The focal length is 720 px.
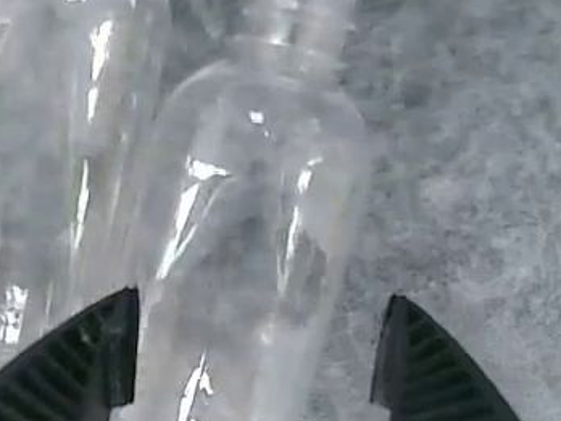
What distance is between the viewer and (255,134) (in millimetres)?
156

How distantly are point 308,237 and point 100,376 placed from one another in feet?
0.21

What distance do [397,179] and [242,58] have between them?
1.71 inches

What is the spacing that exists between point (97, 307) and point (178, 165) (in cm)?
4.3

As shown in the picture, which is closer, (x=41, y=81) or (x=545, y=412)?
(x=41, y=81)

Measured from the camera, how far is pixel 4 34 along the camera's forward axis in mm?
146

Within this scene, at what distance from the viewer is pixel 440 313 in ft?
0.57

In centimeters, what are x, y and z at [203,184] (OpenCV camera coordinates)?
(-1.7, -0.6, 15.8)

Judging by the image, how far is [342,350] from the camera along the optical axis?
0.568ft

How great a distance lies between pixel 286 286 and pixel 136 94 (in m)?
0.06

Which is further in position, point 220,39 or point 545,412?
point 545,412

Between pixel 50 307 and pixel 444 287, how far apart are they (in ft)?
0.30

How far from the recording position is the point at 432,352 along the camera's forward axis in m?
0.12

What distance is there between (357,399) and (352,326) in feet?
0.06

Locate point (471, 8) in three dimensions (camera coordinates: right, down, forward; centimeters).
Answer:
(3.9, -4.2, 15.5)

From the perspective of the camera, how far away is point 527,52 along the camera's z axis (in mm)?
159

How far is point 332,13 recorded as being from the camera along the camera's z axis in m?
0.15

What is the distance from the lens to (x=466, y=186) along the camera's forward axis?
0.543 ft

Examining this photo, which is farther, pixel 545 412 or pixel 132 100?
pixel 545 412

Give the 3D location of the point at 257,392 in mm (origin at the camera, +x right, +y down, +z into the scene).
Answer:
(-6, 43, 174)

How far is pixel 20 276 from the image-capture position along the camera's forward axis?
6.28 inches
